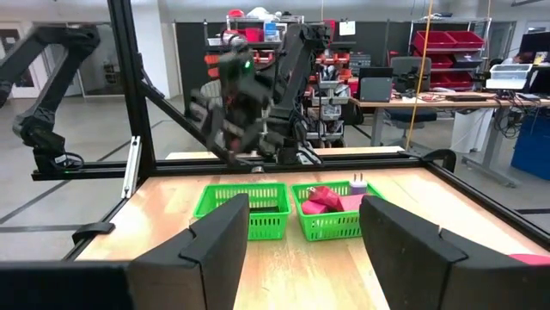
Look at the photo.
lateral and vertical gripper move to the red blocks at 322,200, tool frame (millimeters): right: 69, down: 184
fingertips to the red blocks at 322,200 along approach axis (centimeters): 33
